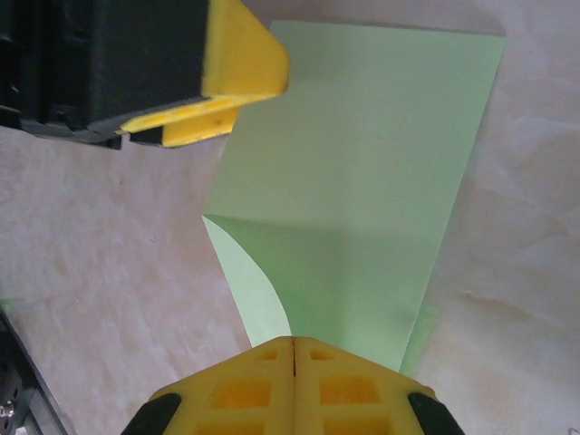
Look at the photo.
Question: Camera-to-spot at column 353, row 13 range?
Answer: 0.164 m

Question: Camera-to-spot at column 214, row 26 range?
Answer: 0.107 m

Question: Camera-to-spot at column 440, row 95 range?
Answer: 0.138 m

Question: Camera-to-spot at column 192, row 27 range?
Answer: 0.106 m

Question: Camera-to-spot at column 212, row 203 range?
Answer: 0.160 m

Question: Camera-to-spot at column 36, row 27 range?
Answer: 0.105 m

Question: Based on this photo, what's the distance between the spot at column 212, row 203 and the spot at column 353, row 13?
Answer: 0.109 m

